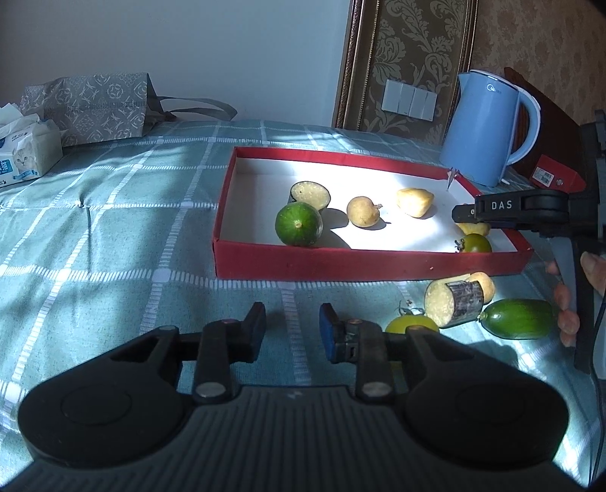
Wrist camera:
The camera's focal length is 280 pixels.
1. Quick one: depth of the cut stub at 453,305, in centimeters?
16.1cm
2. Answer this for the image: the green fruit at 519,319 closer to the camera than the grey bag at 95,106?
Yes
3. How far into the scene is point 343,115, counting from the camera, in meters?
0.670m
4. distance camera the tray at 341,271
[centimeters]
19.7cm
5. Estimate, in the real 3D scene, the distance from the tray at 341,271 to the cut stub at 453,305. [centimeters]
8.2cm
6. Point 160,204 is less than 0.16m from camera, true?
No
